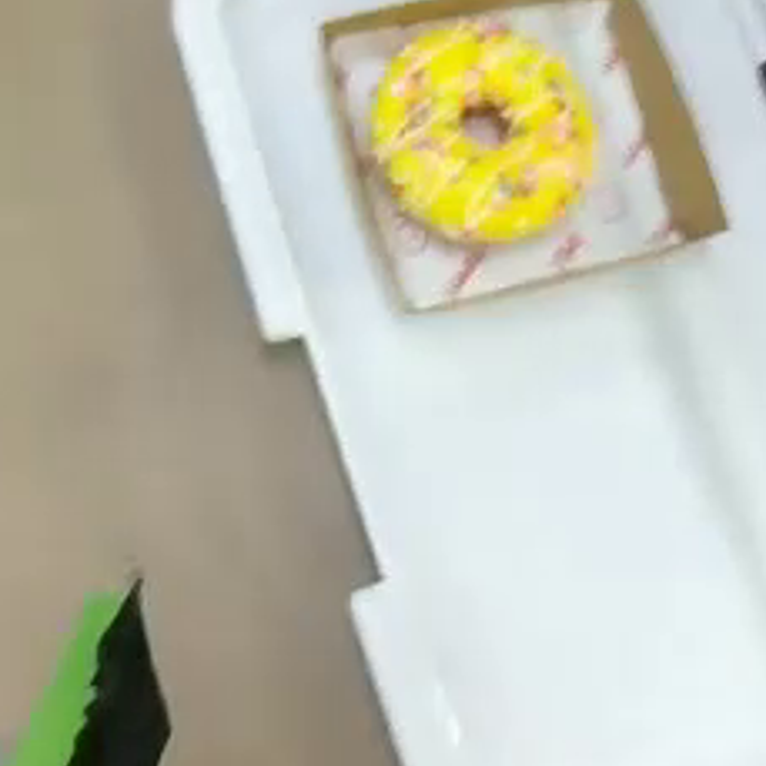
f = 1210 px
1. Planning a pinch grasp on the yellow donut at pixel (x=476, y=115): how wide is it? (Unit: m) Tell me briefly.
0.091 metres wide.
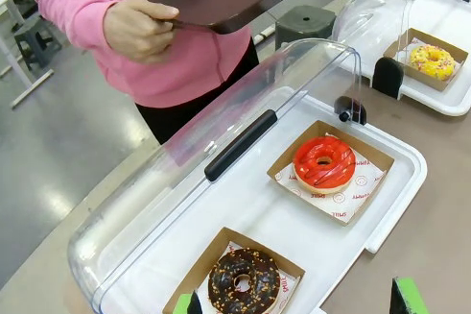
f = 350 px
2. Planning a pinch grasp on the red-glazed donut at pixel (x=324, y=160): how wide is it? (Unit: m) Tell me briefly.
0.088 metres wide.
